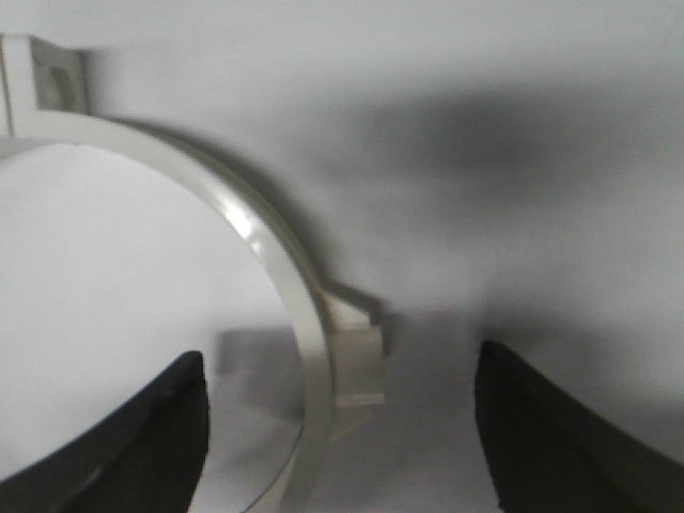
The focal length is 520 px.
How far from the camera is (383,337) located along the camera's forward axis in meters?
0.126

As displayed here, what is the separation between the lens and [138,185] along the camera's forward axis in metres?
0.123

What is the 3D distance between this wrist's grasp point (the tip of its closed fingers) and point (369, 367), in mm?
8

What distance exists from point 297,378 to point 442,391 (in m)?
0.035

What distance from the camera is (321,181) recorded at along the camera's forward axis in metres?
0.122

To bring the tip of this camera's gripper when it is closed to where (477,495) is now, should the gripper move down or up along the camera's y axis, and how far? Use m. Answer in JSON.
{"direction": "down", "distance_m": 0.030}

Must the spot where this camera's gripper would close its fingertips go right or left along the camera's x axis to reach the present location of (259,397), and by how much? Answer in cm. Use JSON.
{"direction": "left", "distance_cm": 2.2}

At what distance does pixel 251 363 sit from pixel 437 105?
0.075 m

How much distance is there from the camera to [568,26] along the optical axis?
116mm

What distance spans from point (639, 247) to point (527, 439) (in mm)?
59

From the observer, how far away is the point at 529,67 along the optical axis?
0.118 meters

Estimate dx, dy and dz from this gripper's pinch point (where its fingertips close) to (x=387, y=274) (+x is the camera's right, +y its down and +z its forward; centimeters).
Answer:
(0.9, -2.5, 0.8)

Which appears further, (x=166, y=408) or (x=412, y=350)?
(x=412, y=350)

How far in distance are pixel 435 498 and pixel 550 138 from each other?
0.297 ft

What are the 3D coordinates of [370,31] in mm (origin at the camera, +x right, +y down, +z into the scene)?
(7, -47, 118)

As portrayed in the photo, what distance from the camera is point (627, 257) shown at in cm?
12.2

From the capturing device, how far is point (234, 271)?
12.6 centimetres

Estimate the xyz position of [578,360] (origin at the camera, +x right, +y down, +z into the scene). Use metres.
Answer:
(0.057, 0.028, 0.126)

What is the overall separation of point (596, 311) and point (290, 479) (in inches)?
3.12

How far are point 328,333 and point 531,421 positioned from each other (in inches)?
1.70

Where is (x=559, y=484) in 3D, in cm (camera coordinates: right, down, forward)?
(3.2, 3.5, 7.8)

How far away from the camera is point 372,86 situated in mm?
119

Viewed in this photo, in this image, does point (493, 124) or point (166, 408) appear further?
point (493, 124)

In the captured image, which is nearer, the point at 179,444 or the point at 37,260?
the point at 179,444

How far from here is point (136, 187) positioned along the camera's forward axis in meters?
0.123
